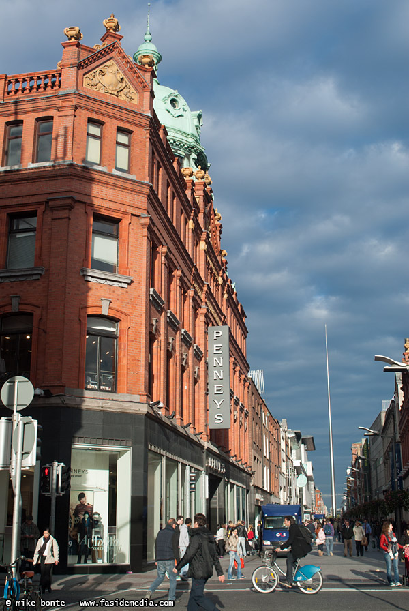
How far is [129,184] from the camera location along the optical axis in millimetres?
26781

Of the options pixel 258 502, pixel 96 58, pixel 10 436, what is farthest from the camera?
pixel 258 502

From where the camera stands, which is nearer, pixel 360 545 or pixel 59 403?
pixel 59 403

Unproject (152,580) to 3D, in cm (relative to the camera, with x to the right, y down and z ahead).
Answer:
(-157, 829, 2020)

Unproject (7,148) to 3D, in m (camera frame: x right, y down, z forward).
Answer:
(-7.83, -6.26, 26.72)

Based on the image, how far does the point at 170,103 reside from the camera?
47312 millimetres

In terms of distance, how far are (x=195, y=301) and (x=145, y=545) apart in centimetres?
1721

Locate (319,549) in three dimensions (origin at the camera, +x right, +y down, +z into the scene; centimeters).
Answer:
(665, 1411, 3884)

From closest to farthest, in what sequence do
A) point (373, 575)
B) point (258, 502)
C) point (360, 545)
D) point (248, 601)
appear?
point (248, 601), point (373, 575), point (360, 545), point (258, 502)

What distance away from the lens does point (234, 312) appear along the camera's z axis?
2286 inches

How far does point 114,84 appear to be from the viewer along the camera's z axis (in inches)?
1092

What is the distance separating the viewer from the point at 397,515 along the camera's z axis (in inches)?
1642

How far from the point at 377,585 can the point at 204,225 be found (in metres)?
27.6

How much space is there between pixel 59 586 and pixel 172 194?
2016 centimetres

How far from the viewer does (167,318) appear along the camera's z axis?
30.3 metres

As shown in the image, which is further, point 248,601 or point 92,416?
point 92,416

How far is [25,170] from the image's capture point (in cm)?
2578

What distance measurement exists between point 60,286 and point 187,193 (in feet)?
52.8

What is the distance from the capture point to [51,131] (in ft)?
87.2

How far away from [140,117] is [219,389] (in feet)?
59.5

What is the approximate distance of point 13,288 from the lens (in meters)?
24.6

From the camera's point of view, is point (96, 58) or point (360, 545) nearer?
point (96, 58)

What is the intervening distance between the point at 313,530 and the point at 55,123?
5803 centimetres
